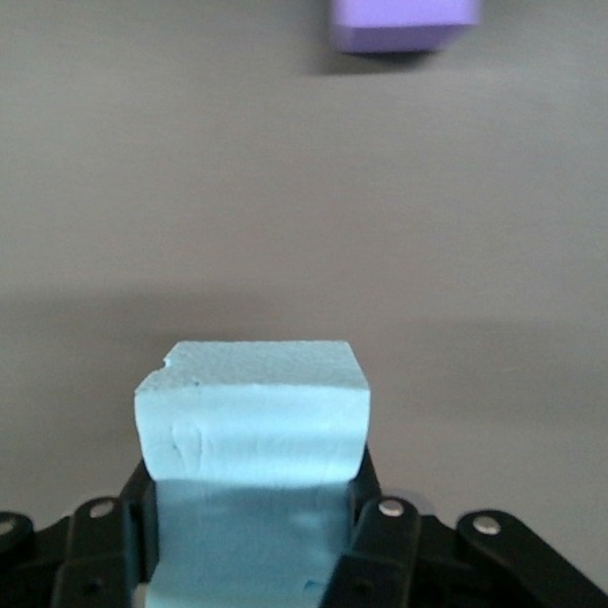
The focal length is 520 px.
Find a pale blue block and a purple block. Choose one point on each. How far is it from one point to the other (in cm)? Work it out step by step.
Pale blue block: pixel (254, 426), depth ≈ 14.1 cm
Purple block: pixel (391, 4), depth ≈ 24.6 cm
Gap in the image plane ≈ 18.2 cm
Depth gap = 24.6 - 14.1 = 10.5 cm
Straight-line distance = √(gap in the image plane² + depth gap²) = √(18.2² + 10.5²) = 21.0 cm
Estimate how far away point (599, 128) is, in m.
0.302
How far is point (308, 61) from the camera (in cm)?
30.4
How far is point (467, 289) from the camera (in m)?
0.327
